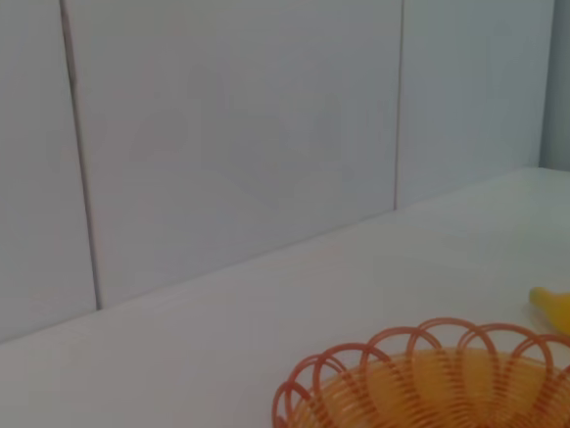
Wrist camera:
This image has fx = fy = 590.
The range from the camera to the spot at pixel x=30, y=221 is 0.43 metres.
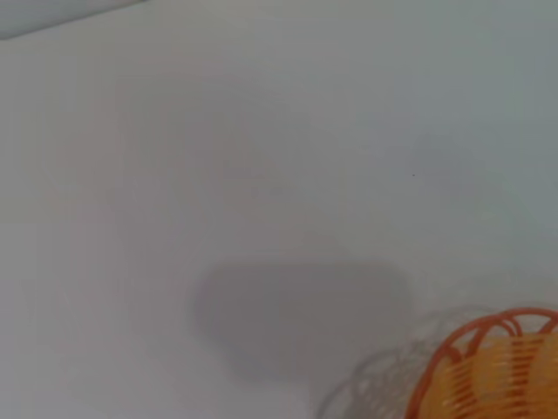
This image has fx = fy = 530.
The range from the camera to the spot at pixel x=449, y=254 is 0.29 metres.
